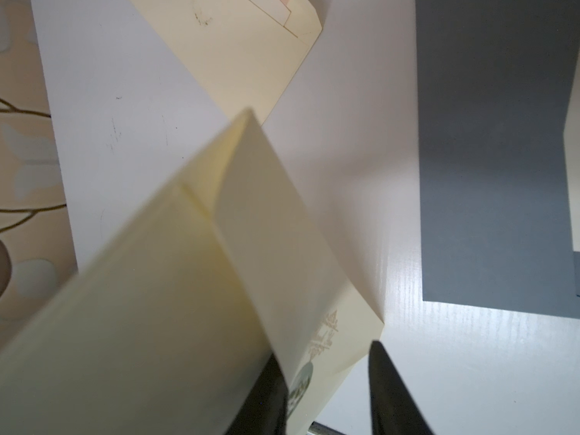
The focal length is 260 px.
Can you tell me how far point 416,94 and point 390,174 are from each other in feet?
0.183

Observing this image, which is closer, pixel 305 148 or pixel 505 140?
pixel 505 140

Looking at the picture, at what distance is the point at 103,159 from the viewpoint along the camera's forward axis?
0.389 m

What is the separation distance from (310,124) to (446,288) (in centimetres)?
16.4

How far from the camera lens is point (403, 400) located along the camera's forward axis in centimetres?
6.7

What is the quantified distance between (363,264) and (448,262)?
66 millimetres

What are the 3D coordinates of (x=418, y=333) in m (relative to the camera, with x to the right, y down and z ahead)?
(0.105, 0.088, 0.201)

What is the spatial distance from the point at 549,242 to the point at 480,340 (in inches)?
3.20

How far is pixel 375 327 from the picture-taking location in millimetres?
217

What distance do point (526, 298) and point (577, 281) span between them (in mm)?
30

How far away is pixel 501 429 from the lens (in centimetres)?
18.0

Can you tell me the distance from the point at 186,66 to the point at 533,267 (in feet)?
1.128

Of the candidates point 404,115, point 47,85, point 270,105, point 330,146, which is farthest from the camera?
point 47,85

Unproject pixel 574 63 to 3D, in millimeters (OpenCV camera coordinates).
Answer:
(165, -83, 126)

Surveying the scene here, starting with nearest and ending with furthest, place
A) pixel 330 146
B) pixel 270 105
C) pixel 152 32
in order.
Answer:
pixel 330 146, pixel 270 105, pixel 152 32

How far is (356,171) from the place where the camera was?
20.5 cm

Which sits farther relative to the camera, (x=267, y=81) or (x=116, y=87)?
(x=116, y=87)

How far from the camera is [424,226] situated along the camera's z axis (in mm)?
185

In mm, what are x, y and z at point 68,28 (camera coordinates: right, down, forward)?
(-287, -231, 380)

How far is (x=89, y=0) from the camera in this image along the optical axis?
1.133 feet

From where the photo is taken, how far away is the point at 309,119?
0.219 m

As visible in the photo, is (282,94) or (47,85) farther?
(47,85)

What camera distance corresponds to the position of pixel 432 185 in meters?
0.177
